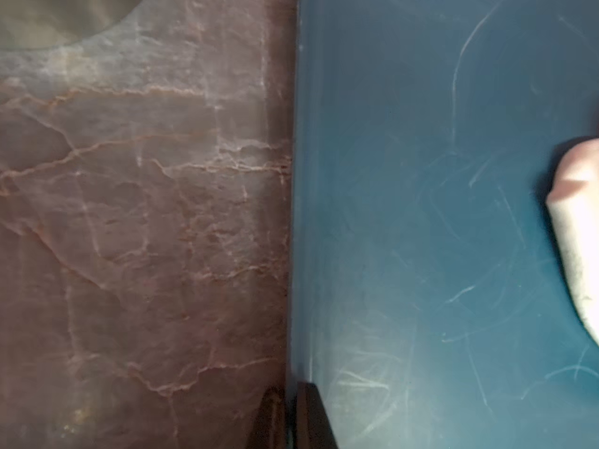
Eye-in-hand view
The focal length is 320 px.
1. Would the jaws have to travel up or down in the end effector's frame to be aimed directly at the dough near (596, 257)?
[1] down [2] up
[2] up
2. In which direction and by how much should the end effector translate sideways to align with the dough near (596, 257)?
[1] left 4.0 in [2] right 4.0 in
[2] right 4.0 in
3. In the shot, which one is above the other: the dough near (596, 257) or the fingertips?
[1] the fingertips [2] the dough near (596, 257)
[2] the dough near (596, 257)
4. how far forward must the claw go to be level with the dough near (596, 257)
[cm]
2.8 cm
